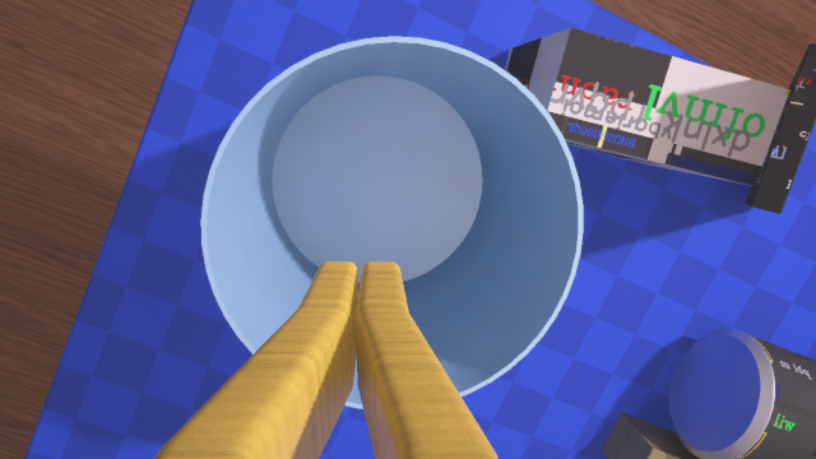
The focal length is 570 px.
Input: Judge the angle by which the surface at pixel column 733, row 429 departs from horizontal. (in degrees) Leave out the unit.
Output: 90
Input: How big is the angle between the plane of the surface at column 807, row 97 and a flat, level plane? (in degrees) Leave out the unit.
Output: 37
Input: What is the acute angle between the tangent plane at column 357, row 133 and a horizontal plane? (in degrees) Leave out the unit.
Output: 0
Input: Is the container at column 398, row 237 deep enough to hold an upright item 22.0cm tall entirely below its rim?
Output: no
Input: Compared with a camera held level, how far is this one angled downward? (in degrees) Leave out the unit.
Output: 76
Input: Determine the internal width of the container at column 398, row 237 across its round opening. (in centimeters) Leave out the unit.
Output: 12.2
